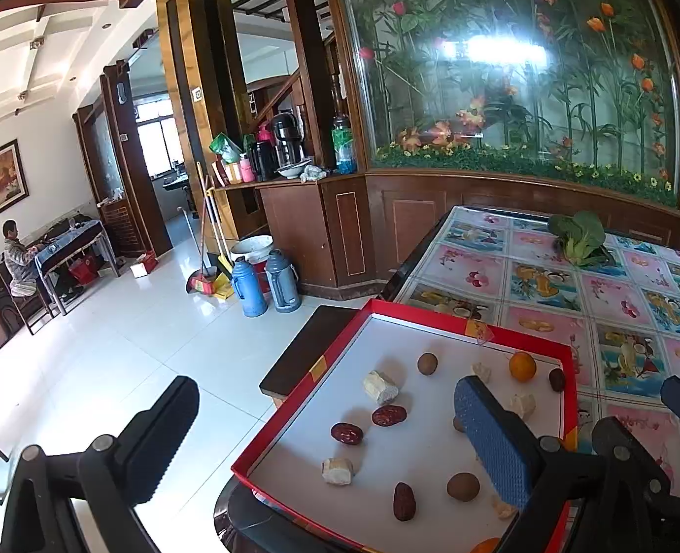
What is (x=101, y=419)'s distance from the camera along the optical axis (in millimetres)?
1089

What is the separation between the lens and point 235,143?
1.870 m

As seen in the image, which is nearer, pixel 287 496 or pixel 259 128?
pixel 287 496

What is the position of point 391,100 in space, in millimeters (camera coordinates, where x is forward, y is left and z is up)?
(1309, -262, 870)

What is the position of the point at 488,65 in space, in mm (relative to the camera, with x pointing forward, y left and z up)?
(1002, -679, 957)

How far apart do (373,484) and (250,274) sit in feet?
5.137

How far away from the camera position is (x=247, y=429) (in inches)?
42.16

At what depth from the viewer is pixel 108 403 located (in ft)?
3.897

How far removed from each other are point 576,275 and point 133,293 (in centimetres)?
300.6

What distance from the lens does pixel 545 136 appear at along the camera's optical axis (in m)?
1.044

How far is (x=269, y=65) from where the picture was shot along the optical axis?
4.119 meters

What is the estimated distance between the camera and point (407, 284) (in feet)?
1.467

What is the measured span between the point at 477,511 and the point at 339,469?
0.117 m

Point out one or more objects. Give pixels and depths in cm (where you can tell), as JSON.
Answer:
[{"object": "white tiled floor", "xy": [97, 353], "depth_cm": 159.3}, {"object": "seated person", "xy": [16, 259]}]

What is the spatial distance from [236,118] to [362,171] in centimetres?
106.9

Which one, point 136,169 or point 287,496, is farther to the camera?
point 136,169

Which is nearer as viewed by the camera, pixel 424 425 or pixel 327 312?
pixel 424 425

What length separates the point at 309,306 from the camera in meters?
1.791
